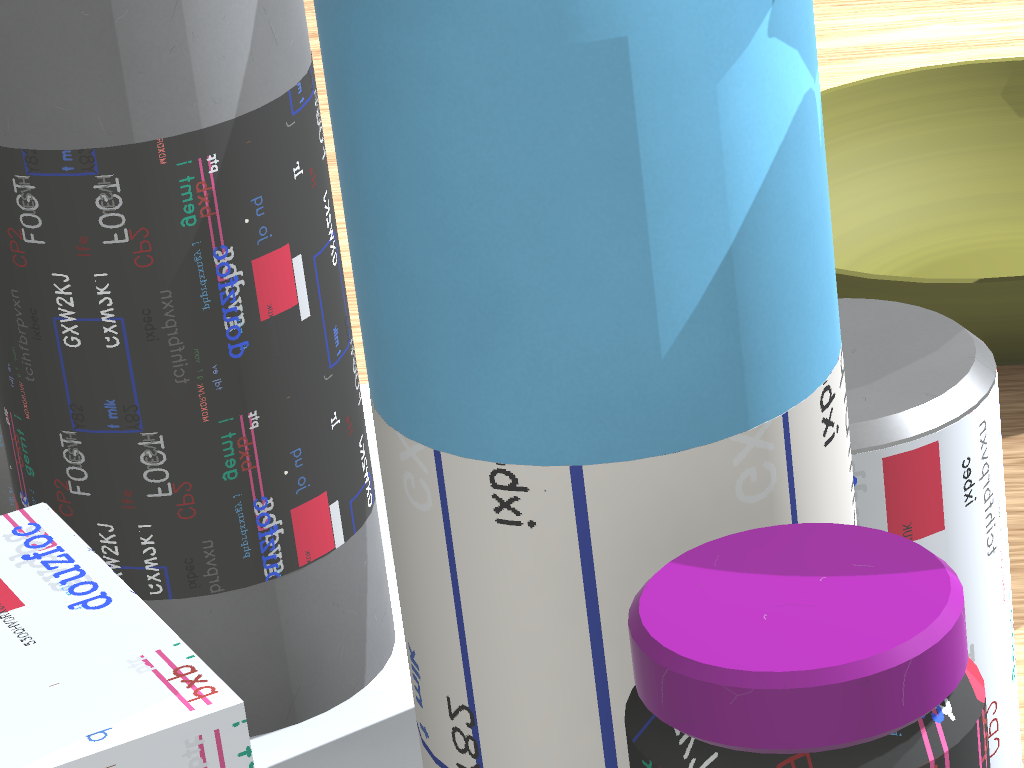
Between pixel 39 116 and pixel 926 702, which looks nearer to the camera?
pixel 926 702

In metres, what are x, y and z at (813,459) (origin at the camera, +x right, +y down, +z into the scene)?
(0.054, 0.014, 0.645)

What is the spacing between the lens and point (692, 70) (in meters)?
0.600

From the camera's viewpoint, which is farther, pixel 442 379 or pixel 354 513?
pixel 354 513

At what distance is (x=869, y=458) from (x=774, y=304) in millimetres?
112

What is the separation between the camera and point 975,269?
3.509 feet

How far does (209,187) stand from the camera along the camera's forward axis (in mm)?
812

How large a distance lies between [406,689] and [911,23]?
0.489 m

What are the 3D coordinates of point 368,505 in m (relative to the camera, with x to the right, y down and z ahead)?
(-0.035, 0.030, 0.878)

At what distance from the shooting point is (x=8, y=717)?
18.21 inches

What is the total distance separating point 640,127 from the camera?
60.0 cm

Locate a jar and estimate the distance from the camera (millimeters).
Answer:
(804, 656), 567 millimeters

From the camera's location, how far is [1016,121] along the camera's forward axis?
3.632 feet

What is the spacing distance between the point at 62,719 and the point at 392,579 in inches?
18.68

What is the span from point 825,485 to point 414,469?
0.075 m

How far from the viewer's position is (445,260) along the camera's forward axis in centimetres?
61.7

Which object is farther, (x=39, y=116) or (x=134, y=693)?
(x=39, y=116)

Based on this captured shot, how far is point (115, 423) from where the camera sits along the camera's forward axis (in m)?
0.832
